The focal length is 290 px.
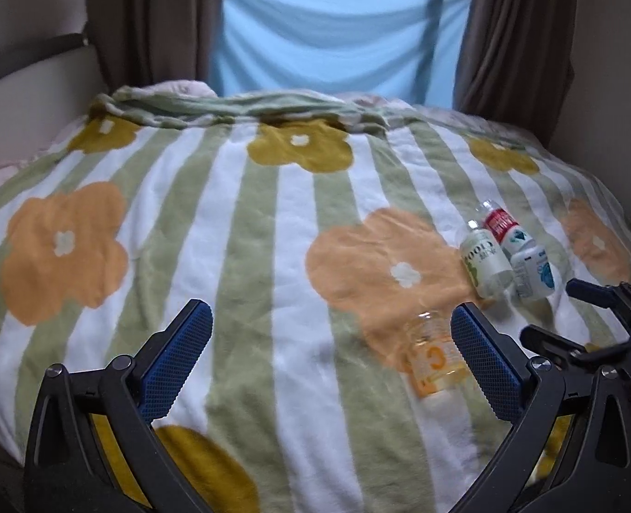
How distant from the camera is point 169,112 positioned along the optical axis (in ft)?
2.02

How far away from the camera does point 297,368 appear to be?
0.953 ft

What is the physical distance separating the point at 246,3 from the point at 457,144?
2.998 feet

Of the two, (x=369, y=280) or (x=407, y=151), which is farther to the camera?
(x=407, y=151)

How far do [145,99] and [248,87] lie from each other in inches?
19.49

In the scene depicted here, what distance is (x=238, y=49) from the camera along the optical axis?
84.8cm

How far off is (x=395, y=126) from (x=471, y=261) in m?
0.49

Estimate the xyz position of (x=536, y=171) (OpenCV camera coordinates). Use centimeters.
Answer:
(64.5, -23.2, 61.8)

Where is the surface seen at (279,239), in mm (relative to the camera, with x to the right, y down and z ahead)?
(-55, -26, 434)

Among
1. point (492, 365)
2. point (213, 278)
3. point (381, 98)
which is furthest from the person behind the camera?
point (381, 98)

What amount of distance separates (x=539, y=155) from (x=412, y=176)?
1.921 feet

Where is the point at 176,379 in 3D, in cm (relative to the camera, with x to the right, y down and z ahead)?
(-4.9, 4.4, 8.5)

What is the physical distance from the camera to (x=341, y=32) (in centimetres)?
85.7

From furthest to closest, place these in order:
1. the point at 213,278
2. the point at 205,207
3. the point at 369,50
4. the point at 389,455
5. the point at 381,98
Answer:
the point at 369,50 → the point at 381,98 → the point at 205,207 → the point at 213,278 → the point at 389,455

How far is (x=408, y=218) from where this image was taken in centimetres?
49.9

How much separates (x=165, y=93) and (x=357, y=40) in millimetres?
773

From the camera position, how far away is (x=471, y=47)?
78.4 centimetres

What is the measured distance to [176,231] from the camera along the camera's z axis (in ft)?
1.38

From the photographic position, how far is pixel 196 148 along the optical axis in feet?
1.88

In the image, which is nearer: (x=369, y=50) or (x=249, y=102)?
(x=249, y=102)

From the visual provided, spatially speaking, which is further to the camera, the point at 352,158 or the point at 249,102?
the point at 249,102

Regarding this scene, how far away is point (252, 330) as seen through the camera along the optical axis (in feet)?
1.05

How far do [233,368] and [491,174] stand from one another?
69.3cm
